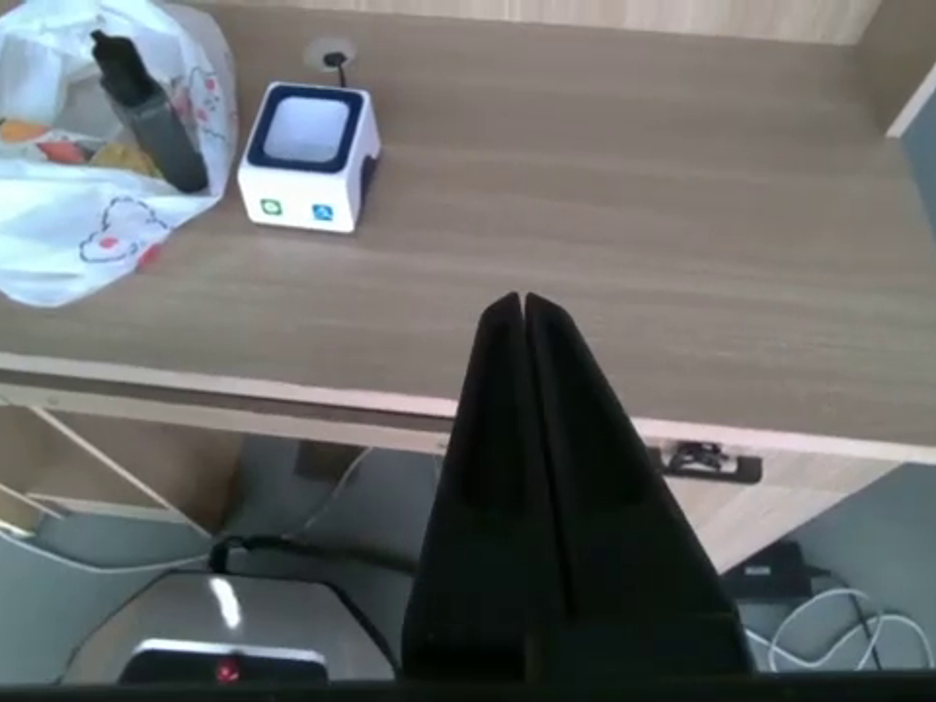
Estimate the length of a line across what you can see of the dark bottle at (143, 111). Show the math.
Real span ≈ 3.8 cm
Opposite edges: (125, 123), (167, 98)
Span in the image = √((167 − 125)² + (123 − 98)²) = 49 px
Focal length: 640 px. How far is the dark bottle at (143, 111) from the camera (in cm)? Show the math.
Depth = focal length × real span / span in the image = 640 × 3.8 / 49 = 49.6 cm
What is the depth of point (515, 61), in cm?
68.5
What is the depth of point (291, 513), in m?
1.13
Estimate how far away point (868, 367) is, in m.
0.50
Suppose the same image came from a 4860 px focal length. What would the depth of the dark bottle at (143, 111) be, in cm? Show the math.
Depth = focal length × real span / span in the image = 4860 × 3.8 / 49 = 376.9 cm
